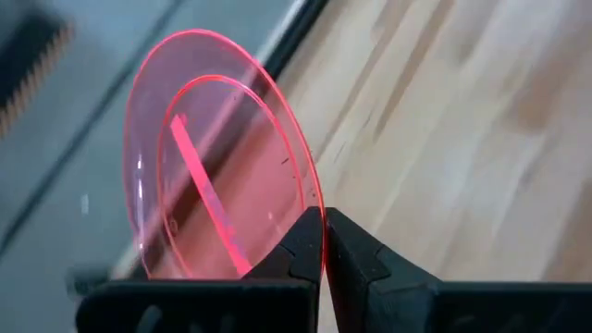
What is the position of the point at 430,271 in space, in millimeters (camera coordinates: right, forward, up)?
(120, 269, -92)

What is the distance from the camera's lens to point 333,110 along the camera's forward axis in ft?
1.076

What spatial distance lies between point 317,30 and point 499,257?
0.304m

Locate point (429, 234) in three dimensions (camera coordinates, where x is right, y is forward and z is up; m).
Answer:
(0.122, 0.276, -0.061)

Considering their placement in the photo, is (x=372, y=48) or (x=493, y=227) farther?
(x=372, y=48)

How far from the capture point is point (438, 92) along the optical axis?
0.307 m

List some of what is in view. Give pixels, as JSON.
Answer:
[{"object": "pink plate", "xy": [217, 161]}]

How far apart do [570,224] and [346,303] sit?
285 millimetres

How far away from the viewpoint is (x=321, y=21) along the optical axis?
1.178 ft

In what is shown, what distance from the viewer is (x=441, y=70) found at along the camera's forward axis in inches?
12.31

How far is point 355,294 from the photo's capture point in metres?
0.068

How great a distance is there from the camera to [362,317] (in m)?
0.063

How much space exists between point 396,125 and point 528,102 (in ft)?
0.409

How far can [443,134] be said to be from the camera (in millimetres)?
296

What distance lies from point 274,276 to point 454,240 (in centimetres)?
26.1

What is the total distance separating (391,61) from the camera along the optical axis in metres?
0.327

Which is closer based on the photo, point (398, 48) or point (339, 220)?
point (339, 220)

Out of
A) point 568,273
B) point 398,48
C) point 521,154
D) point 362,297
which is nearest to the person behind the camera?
point 362,297
